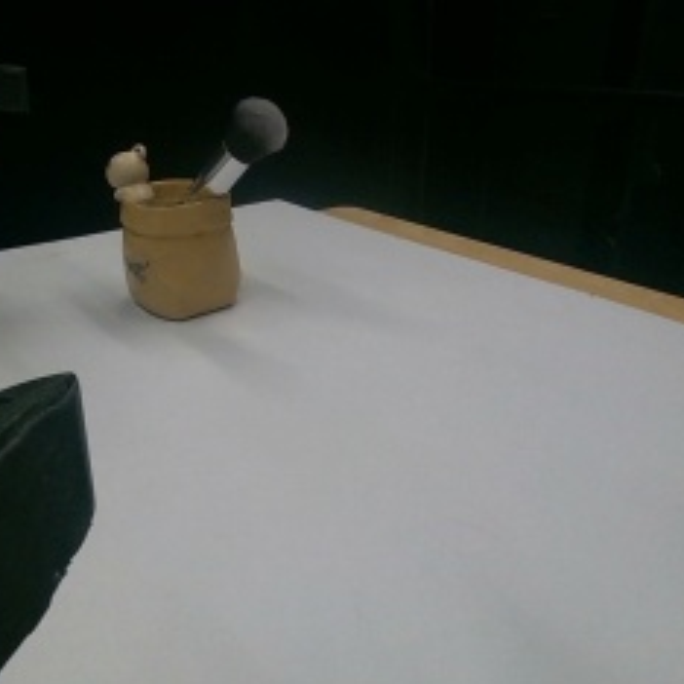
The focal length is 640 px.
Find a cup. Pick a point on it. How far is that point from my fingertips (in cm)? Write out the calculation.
Where the fingertips would meet: pixel (391, 387), depth ~ 11.2 cm
Cup: pixel (179, 249), depth ~ 40.1 cm
Forward = object depth - fingertip depth = 40.1 - 11.2 = 28.9 cm
Right of the fingertips ~ -11.0 cm
Down from the fingertips ~ -7.0 cm
Distance = sqrt(forward**2 + right**2 + down**2) = sqrt(28.9**2 + (-11.0)**2 + (-7.0)**2) = 31.7 cm
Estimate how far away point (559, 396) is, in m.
0.331
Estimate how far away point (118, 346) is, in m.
0.386
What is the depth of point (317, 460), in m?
0.282
